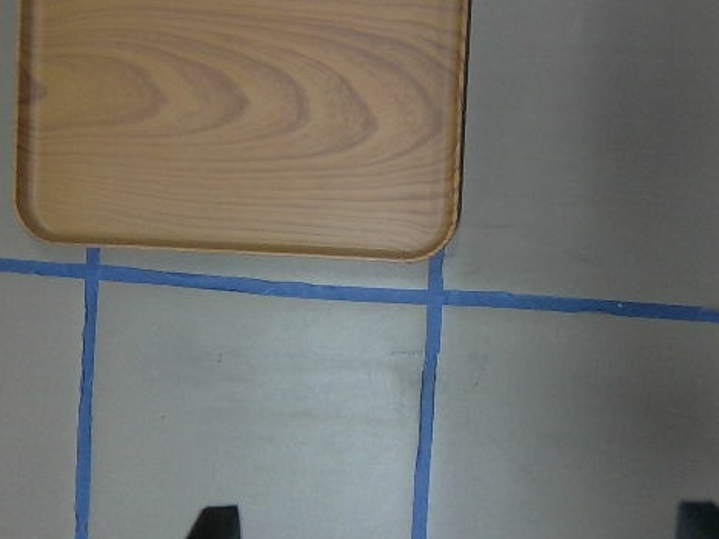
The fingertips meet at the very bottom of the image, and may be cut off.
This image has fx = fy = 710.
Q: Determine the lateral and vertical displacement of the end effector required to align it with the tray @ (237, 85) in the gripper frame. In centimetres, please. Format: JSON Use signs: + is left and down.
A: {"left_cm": 12.2, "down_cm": -14.4}
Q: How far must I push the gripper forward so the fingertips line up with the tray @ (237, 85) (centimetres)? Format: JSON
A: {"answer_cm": 34.1}
